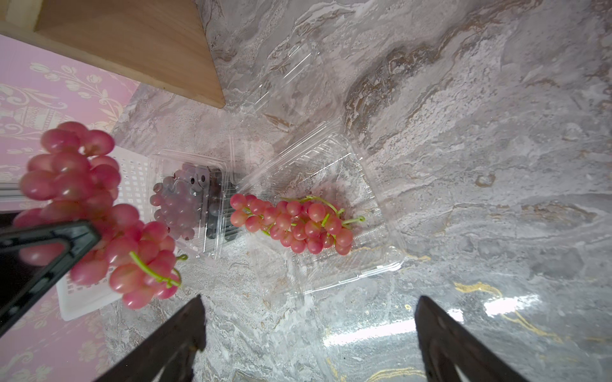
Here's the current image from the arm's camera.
I want to know how far the surface at (249, 325) is from the surface at (84, 278). 10.2 in
I need to know which is nearer the camera, the surface at (185, 159) or the surface at (137, 147). the surface at (185, 159)
How far off is the surface at (271, 91) from whoever took this picture? 12.2 in
Is the distance from the camera to the surface at (228, 144) greater than the distance to the surface at (84, 278)? yes
Camera-to-surface at (249, 325) range? 13.3 in
